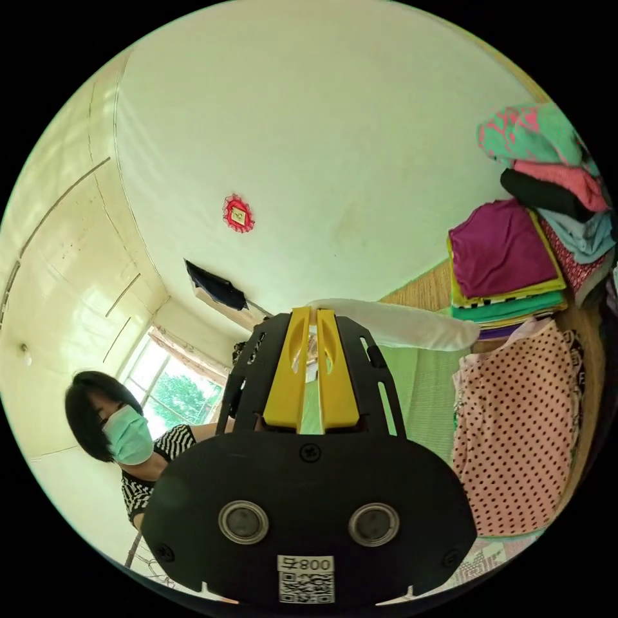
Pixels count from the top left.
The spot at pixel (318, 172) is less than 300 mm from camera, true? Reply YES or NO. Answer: NO
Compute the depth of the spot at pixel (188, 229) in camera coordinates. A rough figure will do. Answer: 1251 mm
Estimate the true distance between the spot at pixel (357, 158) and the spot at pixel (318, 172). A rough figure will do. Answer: 186 mm
